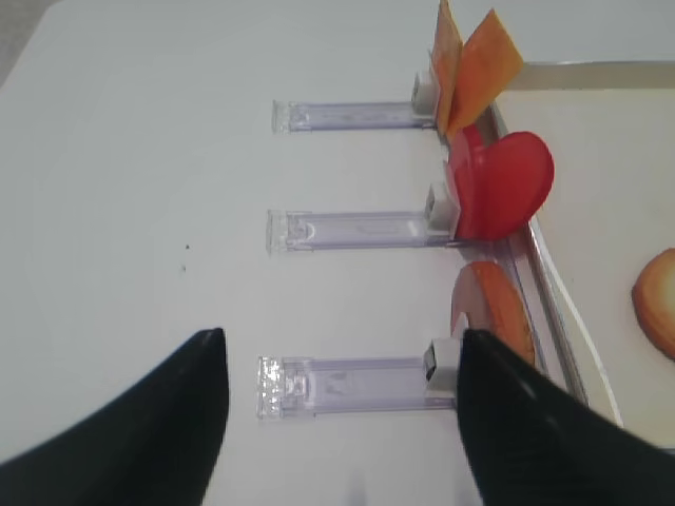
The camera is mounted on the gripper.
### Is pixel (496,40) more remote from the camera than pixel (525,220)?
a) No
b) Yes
b

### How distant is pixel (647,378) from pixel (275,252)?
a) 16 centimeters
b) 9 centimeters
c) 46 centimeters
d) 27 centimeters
d

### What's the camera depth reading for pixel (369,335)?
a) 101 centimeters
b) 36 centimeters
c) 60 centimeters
b

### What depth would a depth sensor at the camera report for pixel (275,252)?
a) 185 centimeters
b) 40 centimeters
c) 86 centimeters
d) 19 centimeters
b

